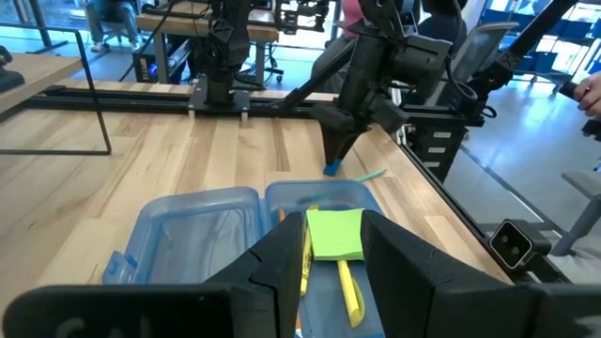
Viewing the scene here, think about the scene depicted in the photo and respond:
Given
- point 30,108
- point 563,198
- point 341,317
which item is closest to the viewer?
point 341,317

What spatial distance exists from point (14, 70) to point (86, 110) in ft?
1.034

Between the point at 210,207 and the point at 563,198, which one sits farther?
the point at 563,198

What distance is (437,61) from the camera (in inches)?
15.43

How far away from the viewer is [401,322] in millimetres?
73

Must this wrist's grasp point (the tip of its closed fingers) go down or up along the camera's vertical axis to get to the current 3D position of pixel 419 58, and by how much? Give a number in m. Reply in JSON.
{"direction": "up", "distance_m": 0.168}

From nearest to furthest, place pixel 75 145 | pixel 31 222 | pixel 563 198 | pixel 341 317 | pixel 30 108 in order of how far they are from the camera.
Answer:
1. pixel 341 317
2. pixel 31 222
3. pixel 75 145
4. pixel 30 108
5. pixel 563 198

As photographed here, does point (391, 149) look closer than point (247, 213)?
No

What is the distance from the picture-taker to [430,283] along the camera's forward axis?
0.059 m

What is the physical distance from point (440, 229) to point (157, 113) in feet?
1.891

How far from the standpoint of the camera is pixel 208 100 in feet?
2.116

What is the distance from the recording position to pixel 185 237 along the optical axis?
14.08 inches

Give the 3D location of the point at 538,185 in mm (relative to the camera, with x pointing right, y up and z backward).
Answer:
(1743, -100, -2231)

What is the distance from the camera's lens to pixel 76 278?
11.65 inches

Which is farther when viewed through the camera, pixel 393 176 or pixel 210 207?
pixel 393 176

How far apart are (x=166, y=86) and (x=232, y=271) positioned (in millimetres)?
782

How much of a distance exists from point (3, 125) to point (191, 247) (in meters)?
0.461

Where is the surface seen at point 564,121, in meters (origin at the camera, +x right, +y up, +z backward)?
(3.064, 0.590, -3.525)

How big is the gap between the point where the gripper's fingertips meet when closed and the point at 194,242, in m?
0.284

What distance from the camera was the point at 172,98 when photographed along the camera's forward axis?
2.182 ft

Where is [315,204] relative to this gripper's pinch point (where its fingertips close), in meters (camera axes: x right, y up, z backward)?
(0.007, -0.025, -0.307)

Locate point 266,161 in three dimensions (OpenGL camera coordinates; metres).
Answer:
(-0.064, 0.019, -0.522)

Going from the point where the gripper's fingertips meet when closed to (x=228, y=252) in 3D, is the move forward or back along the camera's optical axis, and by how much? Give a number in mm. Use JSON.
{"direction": "forward", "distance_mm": 237}

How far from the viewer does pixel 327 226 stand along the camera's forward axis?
371 mm

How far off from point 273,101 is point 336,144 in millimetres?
288

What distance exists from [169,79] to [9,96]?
5.637 feet

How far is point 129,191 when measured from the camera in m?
0.415
